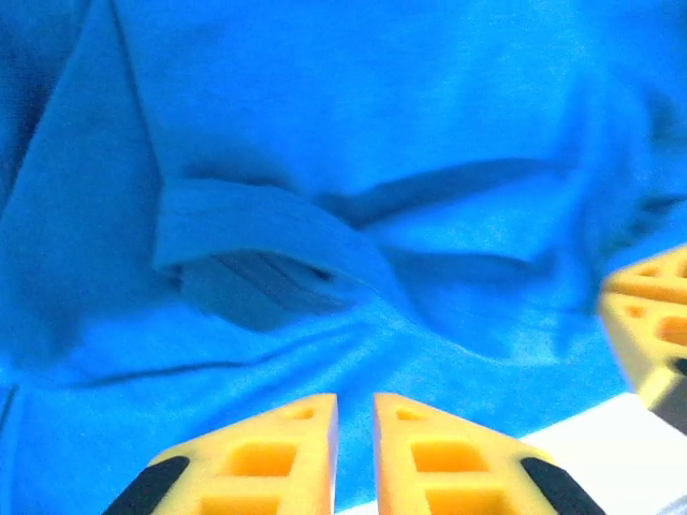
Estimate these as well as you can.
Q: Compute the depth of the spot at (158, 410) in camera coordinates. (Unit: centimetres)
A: Somewhere near 12.2 centimetres.
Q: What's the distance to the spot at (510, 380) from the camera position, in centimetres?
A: Roughly 18.8 centimetres from the viewpoint.
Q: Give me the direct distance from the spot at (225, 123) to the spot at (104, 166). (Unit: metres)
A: 0.031 metres or so.
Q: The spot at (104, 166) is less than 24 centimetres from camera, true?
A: yes
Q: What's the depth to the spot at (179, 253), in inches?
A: I'd say 3.7 inches.
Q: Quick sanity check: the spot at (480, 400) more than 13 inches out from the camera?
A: no
